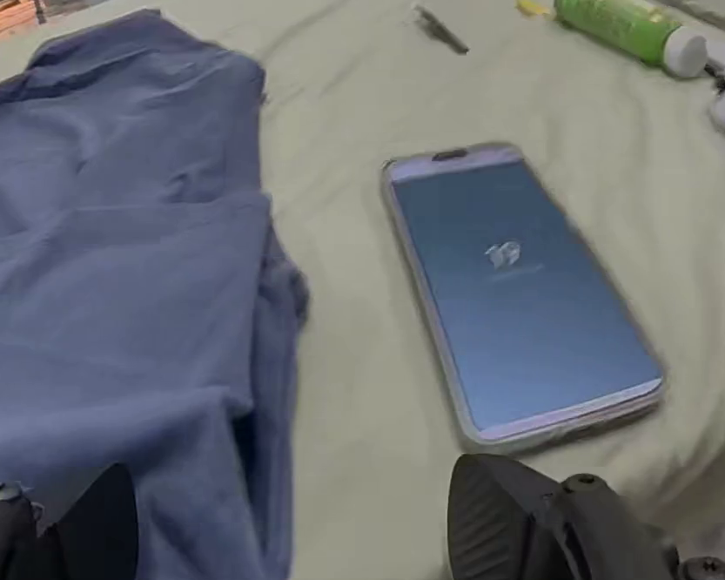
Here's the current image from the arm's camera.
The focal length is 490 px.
(1) Does the camera see pixel [361, 465] at a greater distance than pixel [37, 114]?
Solution: No.
(2) If I'm looking through this camera, how far away is pixel [441, 157]?
Solution: 24.4 centimeters.
(3) For this image, is the camera closer to pixel [196, 468] or not, when compared with pixel [41, 155]?
Solution: Yes.
(4) Determine whether pixel [121, 421] is located at a distance greater than 30 centimeters from the camera.
Solution: No.
(5) Depth of pixel [352, 502] from the viewer?
Solution: 13.5 centimeters.
(6) distance from pixel [441, 157] to pixel [196, 468]?
Solution: 18.6 centimeters.
(7) So how far is pixel [361, 465] from pixel [121, 421]?
Solution: 7.2 centimeters.
